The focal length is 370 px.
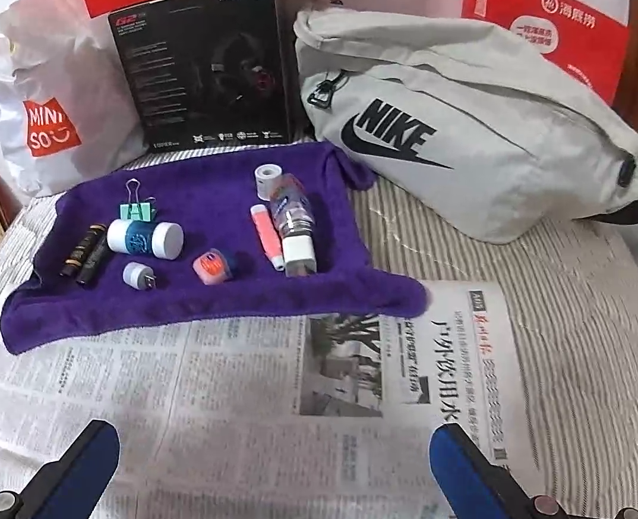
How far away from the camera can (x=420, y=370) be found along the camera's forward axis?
0.262 meters

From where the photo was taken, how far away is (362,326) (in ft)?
0.952

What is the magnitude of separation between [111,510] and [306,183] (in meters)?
0.369

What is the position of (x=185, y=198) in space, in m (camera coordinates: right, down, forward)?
(-0.155, -0.076, 0.408)

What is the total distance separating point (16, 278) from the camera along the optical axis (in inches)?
13.53

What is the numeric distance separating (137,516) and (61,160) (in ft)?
1.486

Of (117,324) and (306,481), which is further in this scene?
(117,324)

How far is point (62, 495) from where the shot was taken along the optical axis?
56 millimetres

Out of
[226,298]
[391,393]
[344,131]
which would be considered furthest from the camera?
[344,131]

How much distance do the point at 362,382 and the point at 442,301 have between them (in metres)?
0.101

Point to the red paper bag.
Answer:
[547, 16]

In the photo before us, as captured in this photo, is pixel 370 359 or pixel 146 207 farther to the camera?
pixel 146 207

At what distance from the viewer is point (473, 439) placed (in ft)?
0.731

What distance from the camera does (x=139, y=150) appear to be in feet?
1.599

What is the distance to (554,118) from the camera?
0.247 meters

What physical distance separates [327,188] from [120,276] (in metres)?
0.232

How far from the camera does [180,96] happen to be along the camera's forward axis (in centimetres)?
43.2

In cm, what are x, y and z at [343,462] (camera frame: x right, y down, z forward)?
(1.9, 13.2, 21.4)
